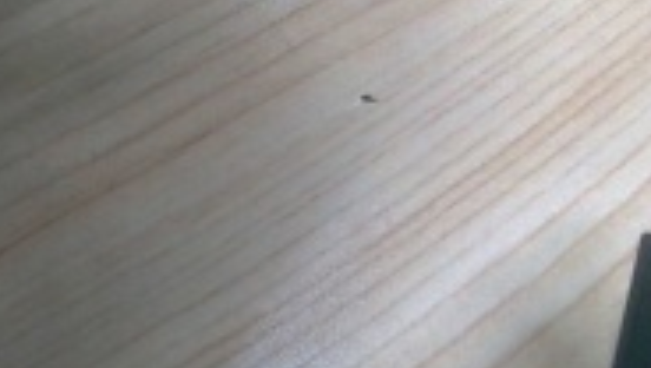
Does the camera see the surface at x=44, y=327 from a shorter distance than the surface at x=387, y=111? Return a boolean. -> True
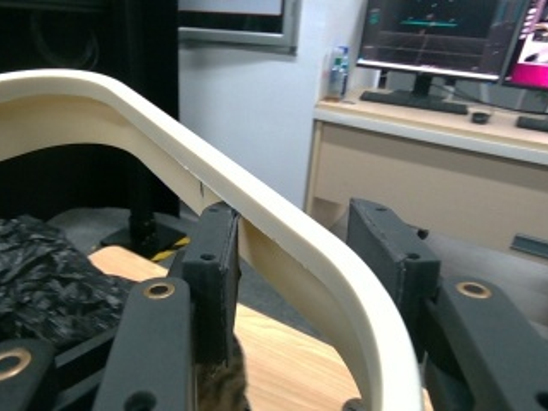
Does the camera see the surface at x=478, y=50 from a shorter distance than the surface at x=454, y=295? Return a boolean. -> False
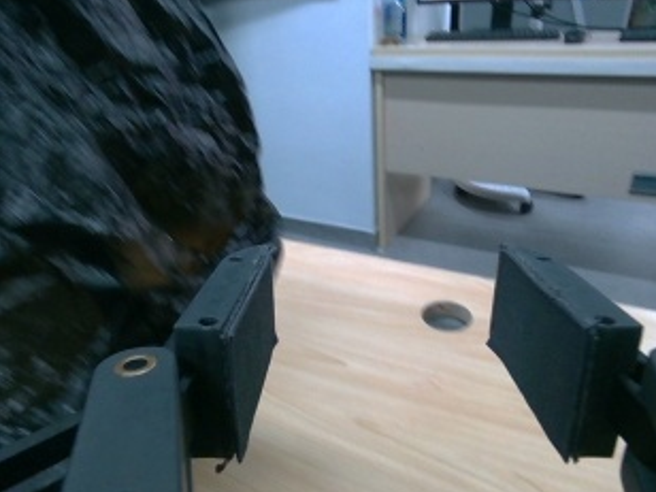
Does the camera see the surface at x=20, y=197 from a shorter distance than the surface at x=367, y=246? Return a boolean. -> True
